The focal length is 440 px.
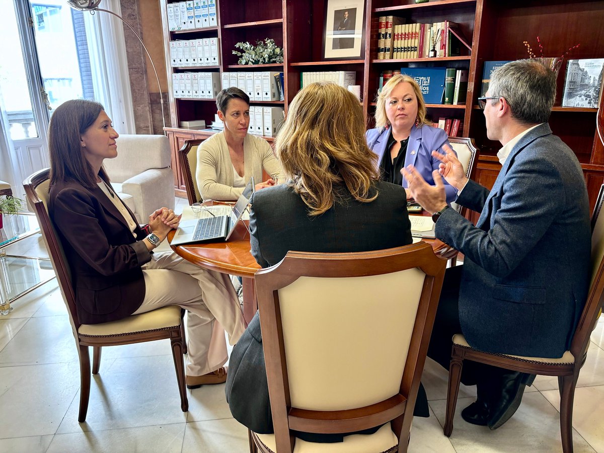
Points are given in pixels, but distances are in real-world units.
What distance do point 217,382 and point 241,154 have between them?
1.34 meters

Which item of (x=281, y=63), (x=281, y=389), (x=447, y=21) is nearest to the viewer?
(x=281, y=389)

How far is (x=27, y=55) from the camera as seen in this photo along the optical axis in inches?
181

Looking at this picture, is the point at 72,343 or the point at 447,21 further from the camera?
the point at 447,21

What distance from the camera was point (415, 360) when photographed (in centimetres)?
105

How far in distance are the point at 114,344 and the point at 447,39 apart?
3.04m

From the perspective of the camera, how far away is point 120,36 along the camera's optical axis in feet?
16.8

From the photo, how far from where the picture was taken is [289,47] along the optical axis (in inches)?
159

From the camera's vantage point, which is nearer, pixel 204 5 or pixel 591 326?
pixel 591 326

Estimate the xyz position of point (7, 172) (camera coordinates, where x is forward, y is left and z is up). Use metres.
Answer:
(4.55, 3.05, 0.56)

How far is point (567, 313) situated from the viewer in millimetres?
1435

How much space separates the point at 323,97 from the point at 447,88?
8.59 feet

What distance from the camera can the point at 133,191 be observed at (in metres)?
3.57

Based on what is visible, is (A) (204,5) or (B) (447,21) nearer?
(B) (447,21)

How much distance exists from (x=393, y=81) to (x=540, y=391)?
1.78m

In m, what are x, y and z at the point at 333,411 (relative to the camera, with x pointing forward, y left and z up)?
(1.06, -0.08, -0.45)

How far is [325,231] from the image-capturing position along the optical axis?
3.43 feet

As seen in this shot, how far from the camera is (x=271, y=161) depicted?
2766 mm

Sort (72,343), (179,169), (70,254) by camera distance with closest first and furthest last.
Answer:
(70,254) < (72,343) < (179,169)

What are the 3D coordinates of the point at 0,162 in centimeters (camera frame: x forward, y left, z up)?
(446, 307, 65)

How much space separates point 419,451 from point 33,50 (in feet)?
17.1

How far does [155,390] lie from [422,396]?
1.28 m

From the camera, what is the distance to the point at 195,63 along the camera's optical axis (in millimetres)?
4719
